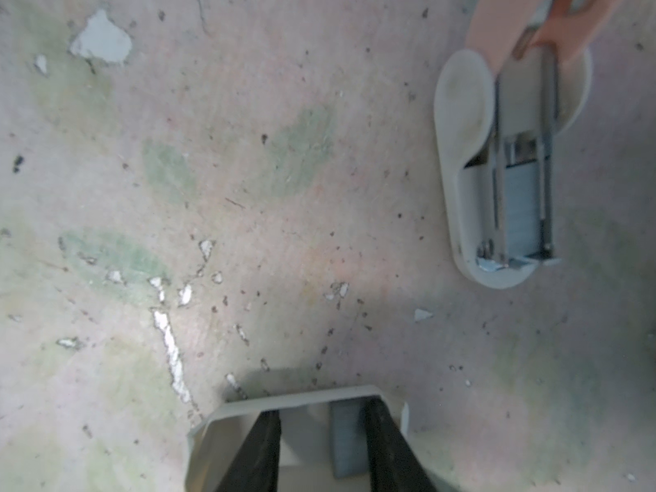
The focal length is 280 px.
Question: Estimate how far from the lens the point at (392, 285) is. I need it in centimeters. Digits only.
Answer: 9.7

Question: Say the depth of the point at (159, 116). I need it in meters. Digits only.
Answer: 0.085

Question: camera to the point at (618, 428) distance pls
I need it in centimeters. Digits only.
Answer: 11.1

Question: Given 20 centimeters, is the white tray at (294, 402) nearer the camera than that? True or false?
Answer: true

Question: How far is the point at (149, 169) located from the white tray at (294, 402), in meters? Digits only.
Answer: 0.083

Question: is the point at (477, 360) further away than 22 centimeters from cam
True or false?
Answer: false

